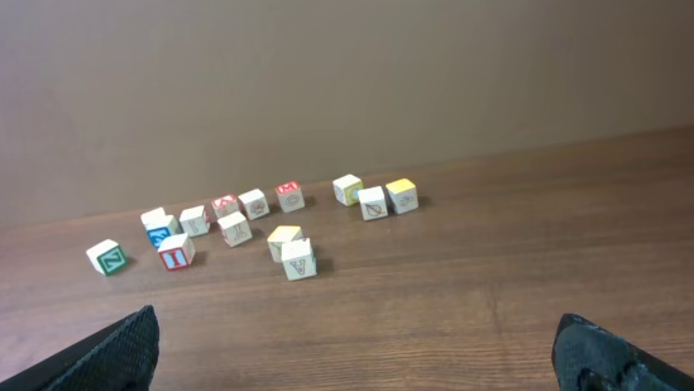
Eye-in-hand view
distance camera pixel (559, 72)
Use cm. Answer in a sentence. The camera is separated from pixel (559, 72) by 55 cm.
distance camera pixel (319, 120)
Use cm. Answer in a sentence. The camera is separated from pixel (319, 120) by 61 cm.
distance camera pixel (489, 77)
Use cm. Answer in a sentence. The camera is separated from pixel (489, 77) by 56 cm.
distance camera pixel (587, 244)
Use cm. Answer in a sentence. The camera is separated from pixel (587, 244) by 39 cm.
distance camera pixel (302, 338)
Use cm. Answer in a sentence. The camera is separated from pixel (302, 338) by 36 cm.
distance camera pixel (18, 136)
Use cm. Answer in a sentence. The camera is separated from pixel (18, 136) by 66 cm.
